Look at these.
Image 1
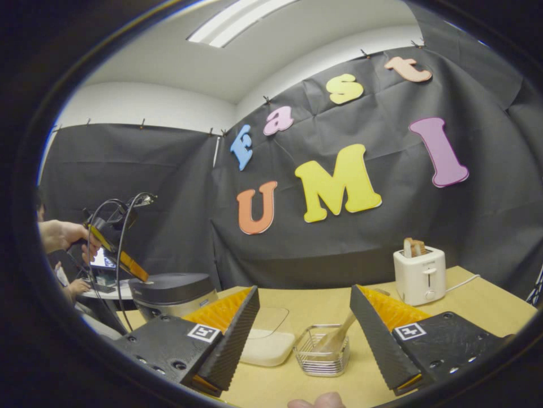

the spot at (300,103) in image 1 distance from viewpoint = 1.005 m
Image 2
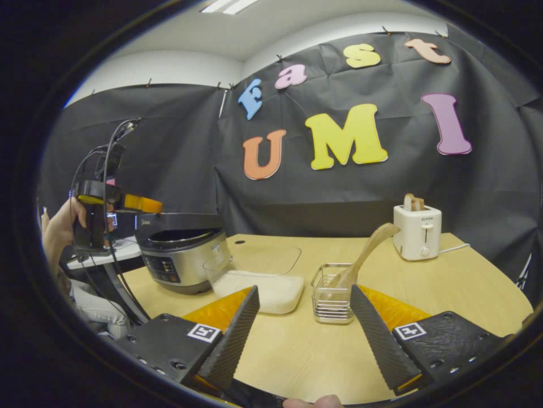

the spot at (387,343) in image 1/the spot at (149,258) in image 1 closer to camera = the spot at (387,343) in image 1
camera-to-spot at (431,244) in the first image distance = 0.464 m
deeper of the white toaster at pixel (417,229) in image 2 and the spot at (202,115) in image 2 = the spot at (202,115) in image 2
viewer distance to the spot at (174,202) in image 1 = 1.254 m
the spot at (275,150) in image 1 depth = 1.063 m
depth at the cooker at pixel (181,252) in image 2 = 0.392 m
